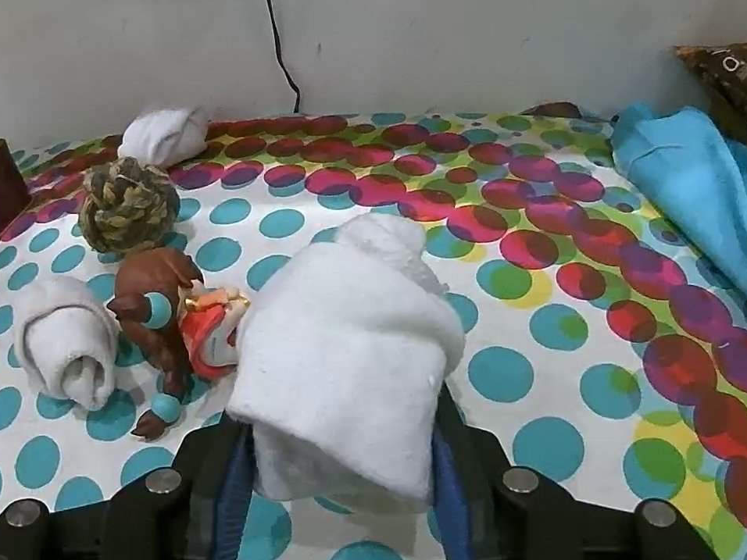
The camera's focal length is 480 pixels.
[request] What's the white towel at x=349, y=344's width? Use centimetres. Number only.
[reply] 4.9
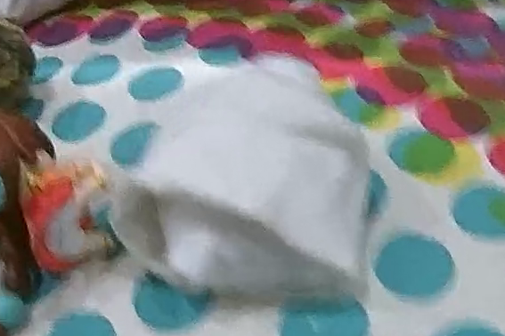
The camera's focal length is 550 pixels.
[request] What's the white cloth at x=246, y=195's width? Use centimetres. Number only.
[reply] 6.3
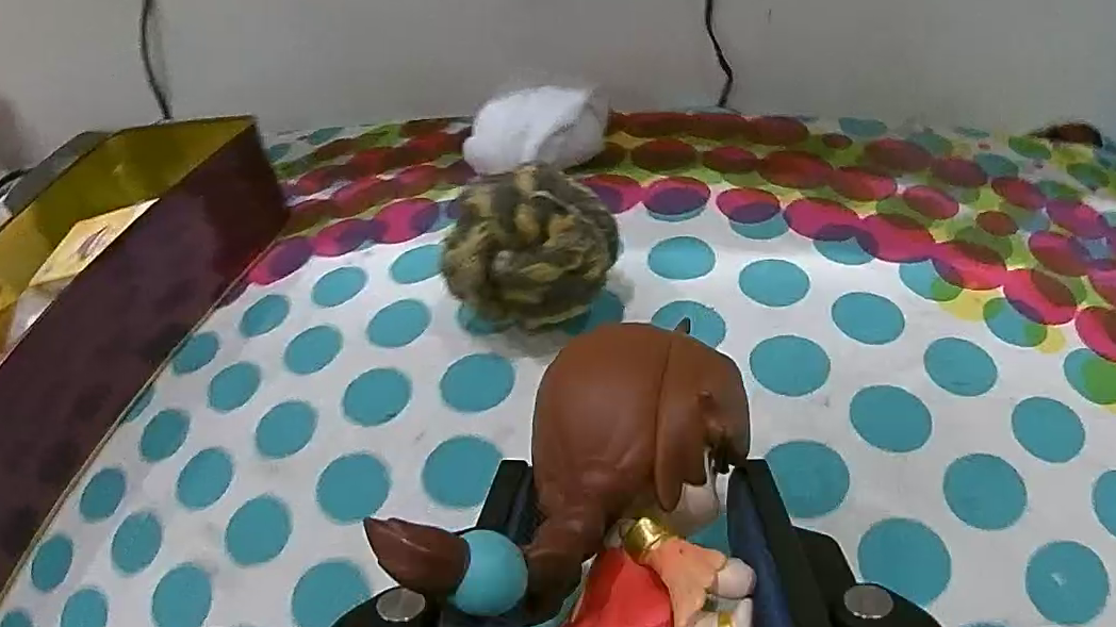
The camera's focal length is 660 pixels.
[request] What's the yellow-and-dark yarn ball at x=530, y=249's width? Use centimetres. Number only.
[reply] 4.8
